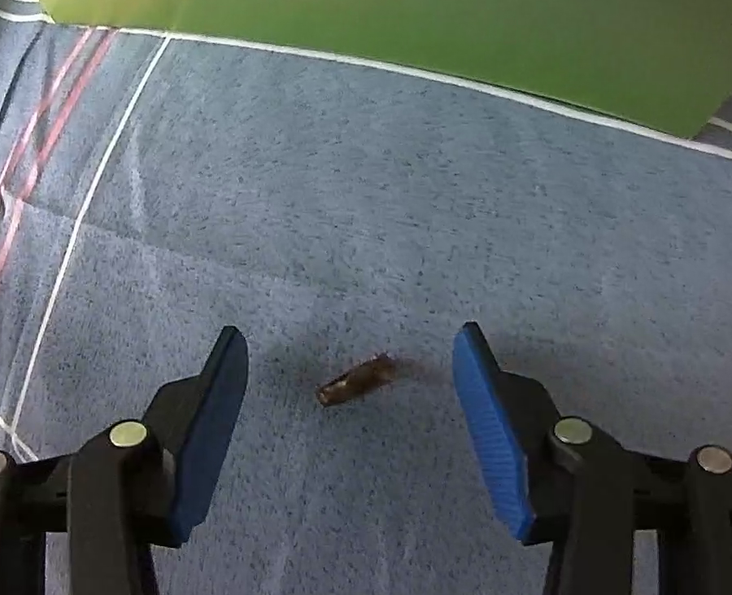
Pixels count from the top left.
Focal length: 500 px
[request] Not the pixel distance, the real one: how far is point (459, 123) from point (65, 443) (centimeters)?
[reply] Close to 16.3 centimeters.
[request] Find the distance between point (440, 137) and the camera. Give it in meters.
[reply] Around 0.152 meters.
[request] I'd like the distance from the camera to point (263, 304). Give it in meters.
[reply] It's roughly 0.141 meters from the lens.
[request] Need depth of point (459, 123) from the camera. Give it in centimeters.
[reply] 15.3 centimeters, roughly.
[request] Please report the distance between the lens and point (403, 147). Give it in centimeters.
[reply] 15.2 centimeters.
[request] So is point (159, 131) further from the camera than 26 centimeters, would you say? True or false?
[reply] False.
